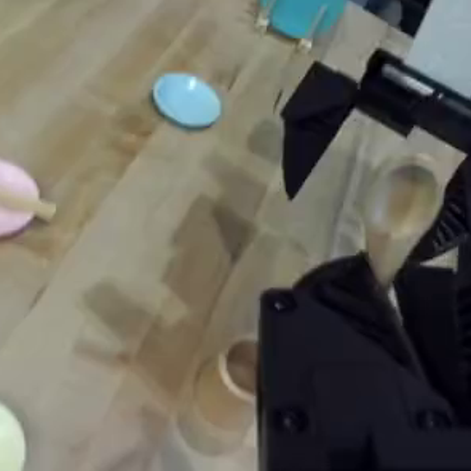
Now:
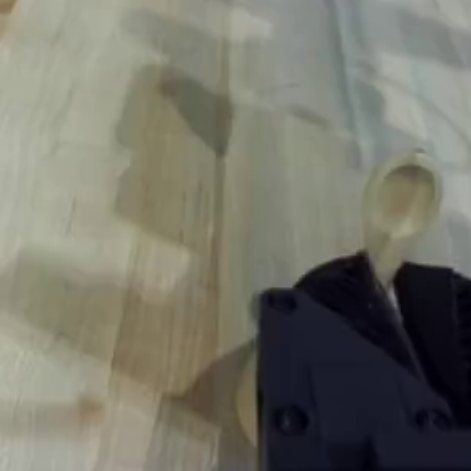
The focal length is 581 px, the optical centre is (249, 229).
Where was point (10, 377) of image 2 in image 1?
[93, 330]
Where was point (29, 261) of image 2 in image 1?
[118, 278]
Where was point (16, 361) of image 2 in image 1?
[98, 324]
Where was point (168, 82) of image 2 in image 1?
[224, 199]
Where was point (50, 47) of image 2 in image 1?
[164, 163]
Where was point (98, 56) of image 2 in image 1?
[189, 175]
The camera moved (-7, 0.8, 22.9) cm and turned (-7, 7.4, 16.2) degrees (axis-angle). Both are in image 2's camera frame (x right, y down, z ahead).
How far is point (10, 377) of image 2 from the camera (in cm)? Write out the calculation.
In image 1: (93, 330)
Lens distortion: small
Corrected for the turn = (93, 330) rotated by (7, -7.4, -16.2) degrees = (40, 312)
Disparity in y = 312 - 377 = -65 px
Pixels from centre = 312 - 229 = 83 px
Depth = (focal length * move down - pixels from centre * move ahead) / disparity = (581 * 0.8 - 83 * 22.9) / (-65) = (464.8 - 1900.7) / (-65) = -1435.9 / (-65) = 22.1 cm
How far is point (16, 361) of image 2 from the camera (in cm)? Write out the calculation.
In image 1: (98, 324)
Lens distortion: small
Corrected for the turn = (98, 324) rotated by (7, -7.4, -16.2) degrees = (43, 305)
Disparity in y = 305 - 361 = -56 px
Pixels from centre = 305 - 229 = 76 px
Depth = (focal length * move down - pixels from centre * move ahead) / disparity = (581 * 0.8 - 76 * 22.9) / (-56) = (464.8 - 1740.4) / (-56) = -1275.6 / (-56) = 22.8 cm
